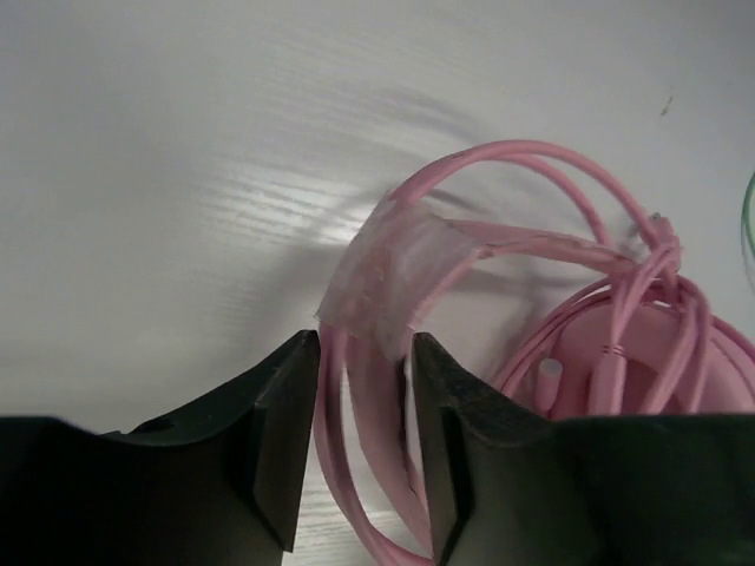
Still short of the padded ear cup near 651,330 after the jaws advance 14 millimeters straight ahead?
Yes.
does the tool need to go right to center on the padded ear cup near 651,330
Yes.
